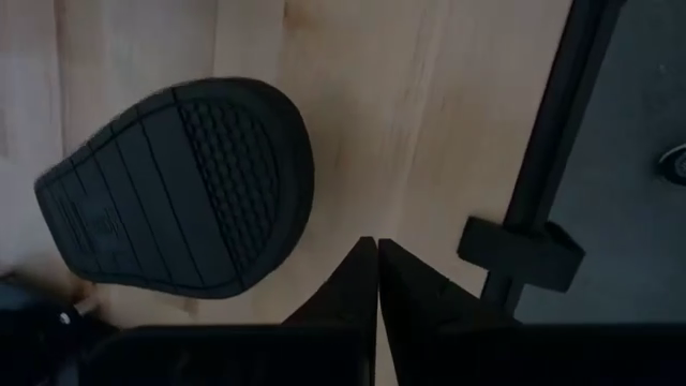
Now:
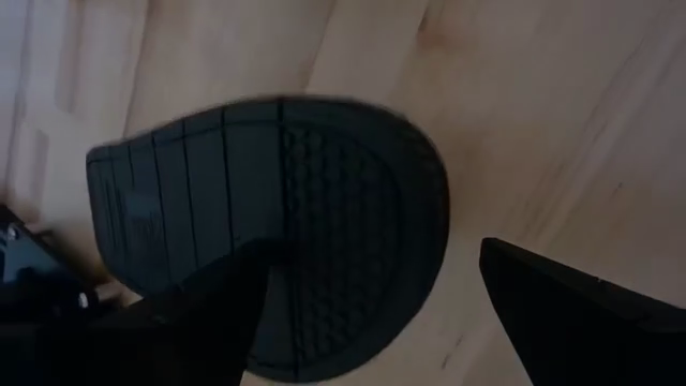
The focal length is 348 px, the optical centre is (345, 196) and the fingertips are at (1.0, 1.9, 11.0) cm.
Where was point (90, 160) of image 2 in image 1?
[40, 187]
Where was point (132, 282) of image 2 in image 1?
[106, 274]
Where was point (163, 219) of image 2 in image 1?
[116, 209]
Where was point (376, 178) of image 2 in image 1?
[249, 124]
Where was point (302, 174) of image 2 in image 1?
[201, 134]
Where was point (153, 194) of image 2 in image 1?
[103, 192]
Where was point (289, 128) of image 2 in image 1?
[184, 105]
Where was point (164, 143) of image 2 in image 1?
[100, 146]
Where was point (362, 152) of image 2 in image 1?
[235, 108]
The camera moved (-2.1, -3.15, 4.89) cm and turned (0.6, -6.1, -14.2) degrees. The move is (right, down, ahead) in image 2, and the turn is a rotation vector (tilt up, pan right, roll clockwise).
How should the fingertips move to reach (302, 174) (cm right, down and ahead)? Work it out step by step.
Match in image 1: (201, 134)
Lens distortion: small
With the camera's turn undone = (201, 134) rotated by (-0.6, 6.1, 14.2) degrees = (261, 112)
Shift in y = 112 - 174 = -62 px
Pixels from centre = 112 - 196 = -84 px
Depth = (focal length * move down - pixels from centre * move ahead) / shift = (348 * (-3.15) - (-84) * 4.89) / (-62) = (-1096.2 - (-410.76)) / (-62) = -685.44 / (-62) = 11.1 cm
Right of the camera = (x - centre x) * depth / focal length = (302 - 345) * 11.1 / 348 = -1.4 cm
Down from the camera = (y - centre y) * depth / focal length = (174 - 196) * 11.1 / 348 = -0.7 cm
Offset = (right, down, depth) - fingertips = (-1.4, -0.7, 11.1) - (1.0, 1.9, 11.0) = (-2.4, -2.6, 0.1) cm
Would closing now pinch that exact spot? no
